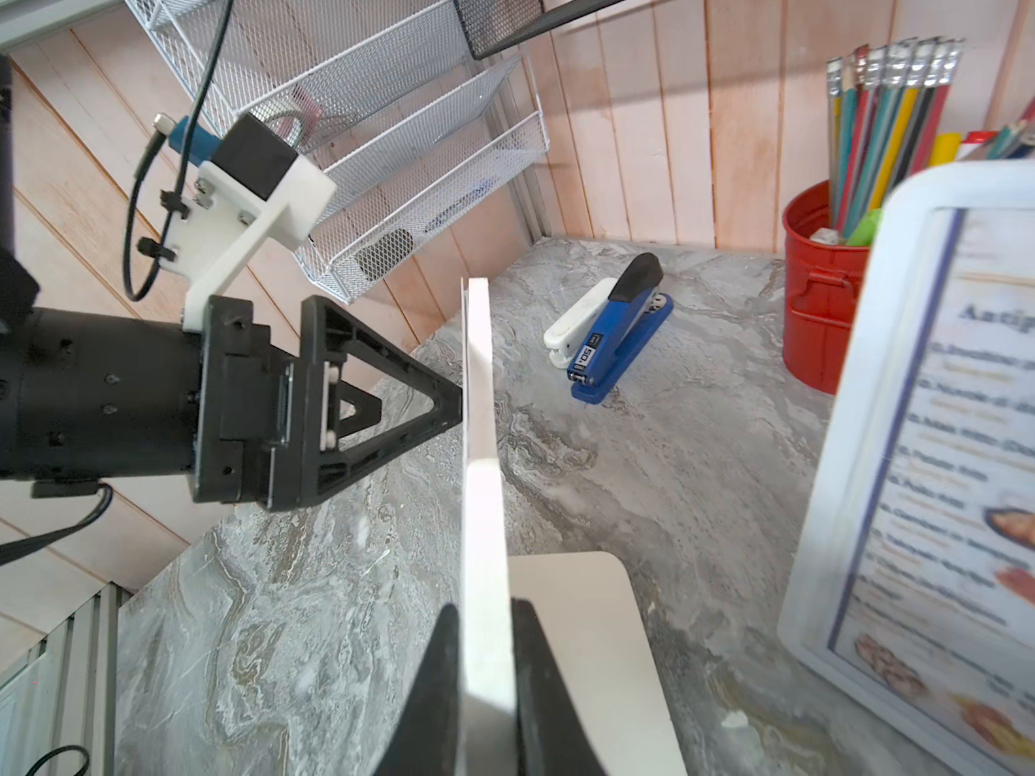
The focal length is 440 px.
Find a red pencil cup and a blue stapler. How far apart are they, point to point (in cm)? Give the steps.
Red pencil cup: pixel (822, 268), depth ~ 27.5 cm
Blue stapler: pixel (634, 311), depth ~ 42.9 cm
Gap across the image ~ 6.8 cm
Depth gap = 42.9 - 27.5 = 15.4 cm
Distance = sqrt(gap across the image**2 + depth gap**2) = sqrt(6.8**2 + 15.4**2) = 16.8 cm
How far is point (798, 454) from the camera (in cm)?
30.4
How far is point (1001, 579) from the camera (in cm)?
14.7
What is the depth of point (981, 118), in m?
0.33
